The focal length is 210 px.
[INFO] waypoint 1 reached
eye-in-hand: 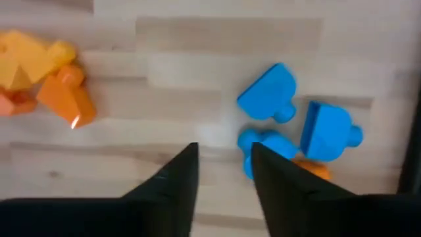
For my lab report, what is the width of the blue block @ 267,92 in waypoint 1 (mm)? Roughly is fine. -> 60 mm.
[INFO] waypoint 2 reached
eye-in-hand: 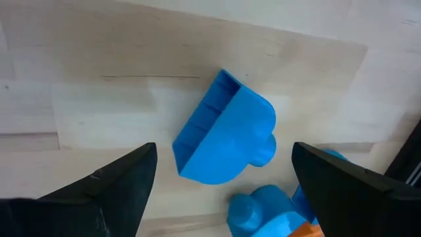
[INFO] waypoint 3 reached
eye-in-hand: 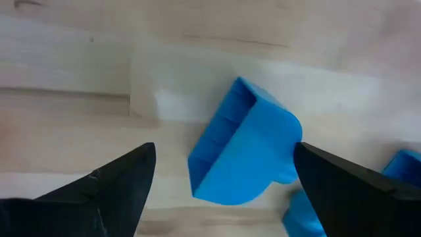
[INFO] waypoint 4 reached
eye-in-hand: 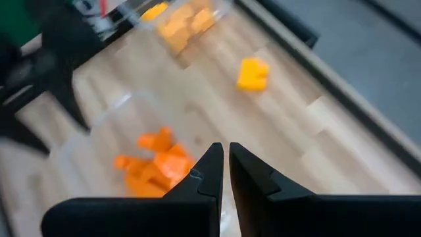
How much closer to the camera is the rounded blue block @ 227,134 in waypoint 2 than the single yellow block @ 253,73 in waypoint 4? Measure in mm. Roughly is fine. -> 335 mm.
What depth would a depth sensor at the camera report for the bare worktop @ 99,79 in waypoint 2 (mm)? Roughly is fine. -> 119 mm.
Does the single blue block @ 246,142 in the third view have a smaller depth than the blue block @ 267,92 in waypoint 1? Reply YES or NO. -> YES.
